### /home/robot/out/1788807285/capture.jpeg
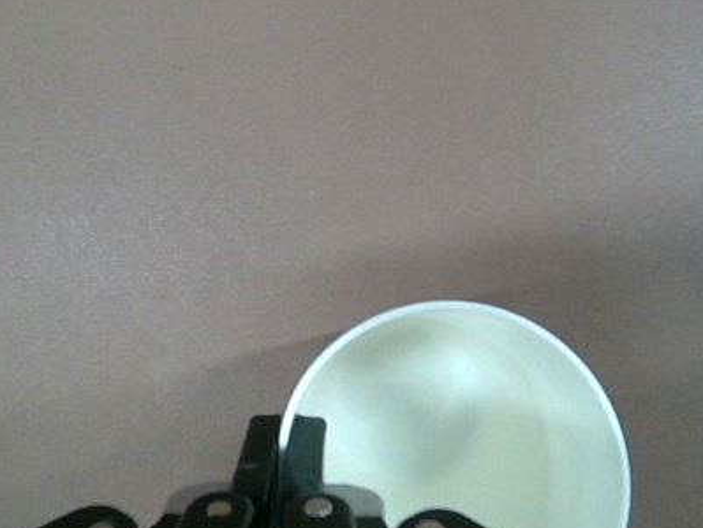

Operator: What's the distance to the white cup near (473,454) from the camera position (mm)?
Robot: Roughly 221 mm
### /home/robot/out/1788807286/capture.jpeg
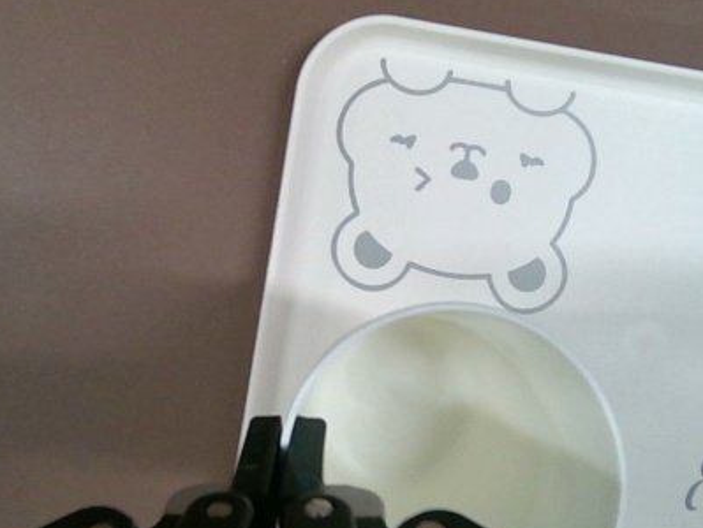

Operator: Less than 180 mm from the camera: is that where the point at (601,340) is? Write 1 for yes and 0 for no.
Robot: 0
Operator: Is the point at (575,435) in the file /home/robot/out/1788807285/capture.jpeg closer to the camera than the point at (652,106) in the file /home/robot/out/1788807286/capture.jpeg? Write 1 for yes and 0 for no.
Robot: 1
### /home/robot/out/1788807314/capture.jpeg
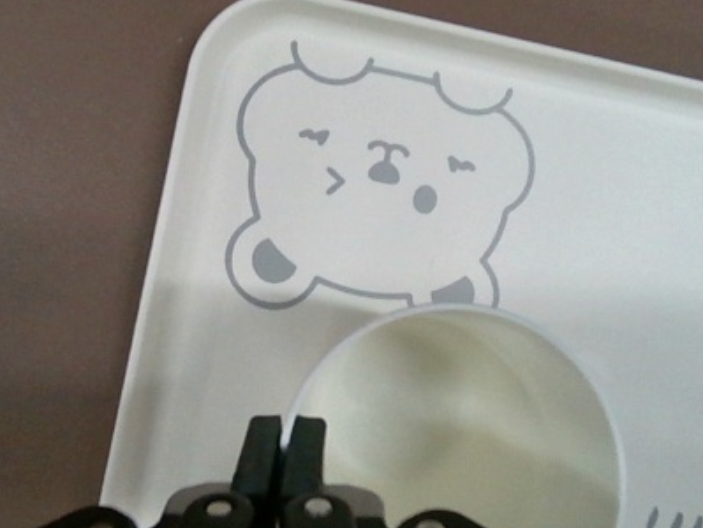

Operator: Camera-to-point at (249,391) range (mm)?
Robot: Roughly 228 mm
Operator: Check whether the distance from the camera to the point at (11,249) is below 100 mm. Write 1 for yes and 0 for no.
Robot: 0
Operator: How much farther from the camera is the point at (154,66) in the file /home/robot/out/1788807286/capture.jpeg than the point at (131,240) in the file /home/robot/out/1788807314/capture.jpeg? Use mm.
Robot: 35 mm
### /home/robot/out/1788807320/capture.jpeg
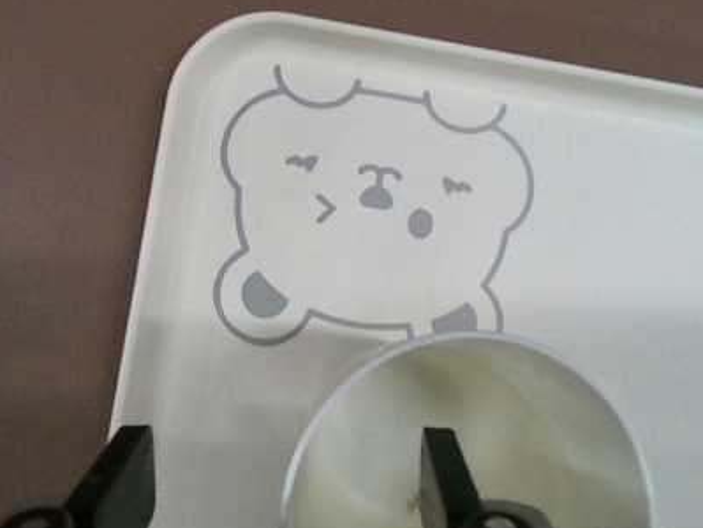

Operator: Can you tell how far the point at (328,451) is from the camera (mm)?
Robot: Roughly 208 mm
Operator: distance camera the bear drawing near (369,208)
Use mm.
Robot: Roughly 223 mm
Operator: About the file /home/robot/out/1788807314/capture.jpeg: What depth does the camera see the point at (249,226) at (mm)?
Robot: Roughly 227 mm
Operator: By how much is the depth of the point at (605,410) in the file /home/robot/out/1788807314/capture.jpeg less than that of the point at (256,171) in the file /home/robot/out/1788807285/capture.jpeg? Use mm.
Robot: 45 mm
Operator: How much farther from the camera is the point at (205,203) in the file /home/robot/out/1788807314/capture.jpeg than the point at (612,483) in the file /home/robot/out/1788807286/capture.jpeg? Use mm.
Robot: 51 mm
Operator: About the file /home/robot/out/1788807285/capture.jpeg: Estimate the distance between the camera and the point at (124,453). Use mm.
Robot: Roughly 231 mm
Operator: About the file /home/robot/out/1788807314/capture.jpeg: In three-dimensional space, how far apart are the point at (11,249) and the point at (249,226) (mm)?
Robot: Roughly 78 mm
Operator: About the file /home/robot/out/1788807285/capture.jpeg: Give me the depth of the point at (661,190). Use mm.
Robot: Roughly 228 mm
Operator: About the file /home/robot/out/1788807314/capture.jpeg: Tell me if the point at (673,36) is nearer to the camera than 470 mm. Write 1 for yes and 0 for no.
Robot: 1
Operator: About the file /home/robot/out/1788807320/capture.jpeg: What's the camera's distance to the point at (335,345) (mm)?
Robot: Roughly 220 mm
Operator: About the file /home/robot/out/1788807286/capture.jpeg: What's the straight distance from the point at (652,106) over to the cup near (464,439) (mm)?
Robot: Roughly 154 mm
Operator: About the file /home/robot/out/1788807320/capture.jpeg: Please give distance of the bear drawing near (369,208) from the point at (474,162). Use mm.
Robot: Roughly 39 mm
